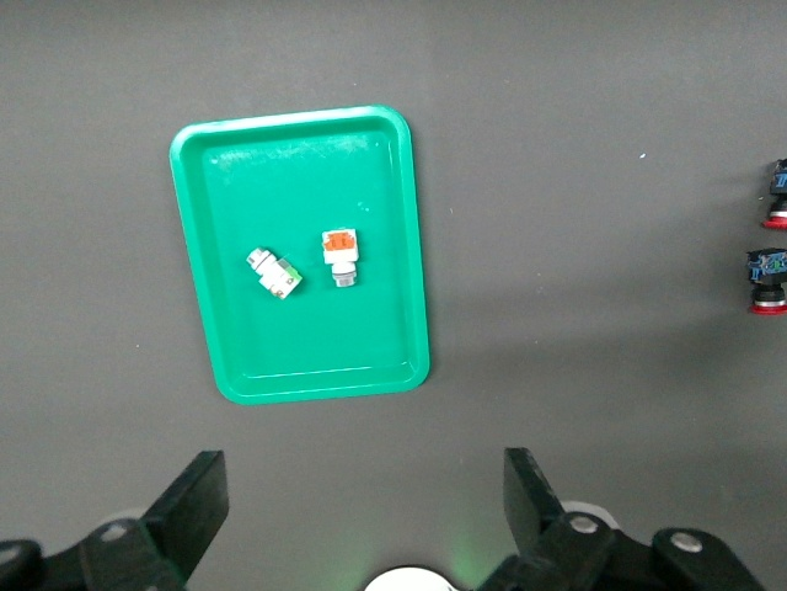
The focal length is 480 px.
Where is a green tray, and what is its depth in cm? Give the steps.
Position in the image: (274, 181)
Endpoints: (287, 115), (316, 398)
Size in the image = sqrt((316 - 287)^2 + (398 - 115)^2) = 284 px
Physical size: about 32.9 cm
Distance = focal length * physical size / size in the image = 480 * 32.9 / 284 = 55.6 cm
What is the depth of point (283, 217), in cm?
55.9
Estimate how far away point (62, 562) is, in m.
0.103
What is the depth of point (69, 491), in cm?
65.3
